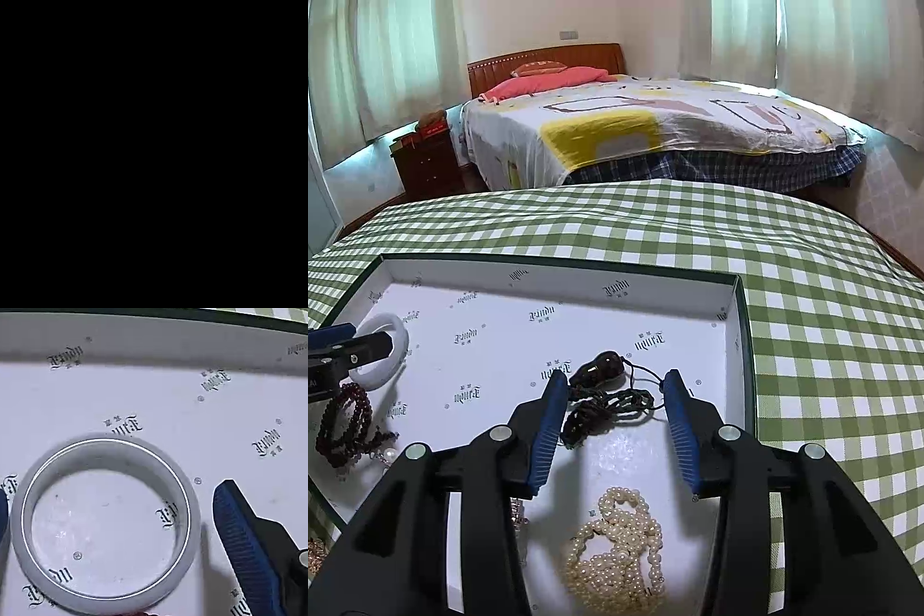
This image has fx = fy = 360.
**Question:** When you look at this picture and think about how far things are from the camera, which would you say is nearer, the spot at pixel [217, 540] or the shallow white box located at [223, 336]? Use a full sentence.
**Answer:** The nearer to the camera, of the spot at pixel [217, 540] and the shallow white box located at [223, 336], is the spot at pixel [217, 540].

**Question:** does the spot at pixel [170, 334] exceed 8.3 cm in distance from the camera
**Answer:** Yes.

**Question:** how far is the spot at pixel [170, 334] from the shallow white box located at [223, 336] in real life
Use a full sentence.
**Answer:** A straight line from the shallow white box located at [223, 336] to the spot at pixel [170, 334] would be 2.8 cm long.

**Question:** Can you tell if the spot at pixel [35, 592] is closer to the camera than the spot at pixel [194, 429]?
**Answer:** Yes.

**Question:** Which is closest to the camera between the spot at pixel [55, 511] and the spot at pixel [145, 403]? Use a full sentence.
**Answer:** Out of the spot at pixel [55, 511] and the spot at pixel [145, 403], closest to the camera is the spot at pixel [55, 511].

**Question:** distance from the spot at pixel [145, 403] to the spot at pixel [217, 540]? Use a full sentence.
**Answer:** The real-world distance between the spot at pixel [145, 403] and the spot at pixel [217, 540] is approximately 7.1 cm.

